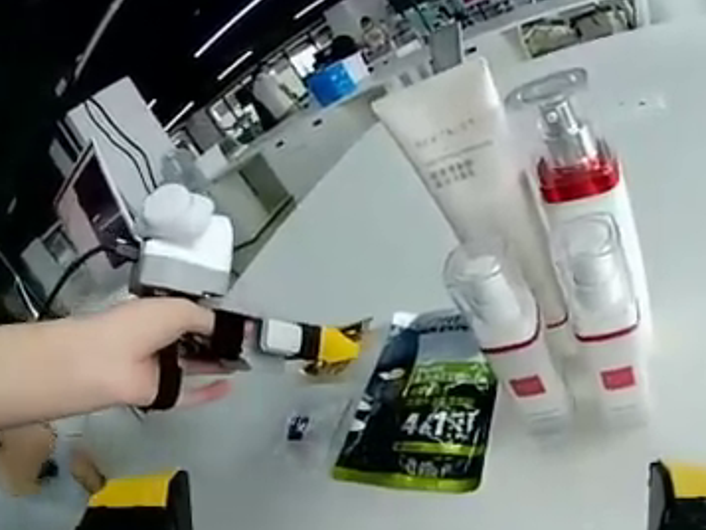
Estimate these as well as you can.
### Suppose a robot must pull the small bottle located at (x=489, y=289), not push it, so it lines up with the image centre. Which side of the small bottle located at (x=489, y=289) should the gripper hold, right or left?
Left

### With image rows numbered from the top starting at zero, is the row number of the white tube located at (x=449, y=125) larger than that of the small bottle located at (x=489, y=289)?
No

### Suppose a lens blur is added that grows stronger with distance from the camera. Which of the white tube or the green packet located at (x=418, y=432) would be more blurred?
The green packet

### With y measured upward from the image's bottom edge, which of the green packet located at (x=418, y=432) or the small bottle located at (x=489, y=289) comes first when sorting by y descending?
The small bottle

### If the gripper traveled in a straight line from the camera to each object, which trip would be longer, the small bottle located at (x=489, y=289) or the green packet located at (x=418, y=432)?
The green packet

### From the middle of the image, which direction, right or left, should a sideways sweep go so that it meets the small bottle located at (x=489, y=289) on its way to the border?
Right

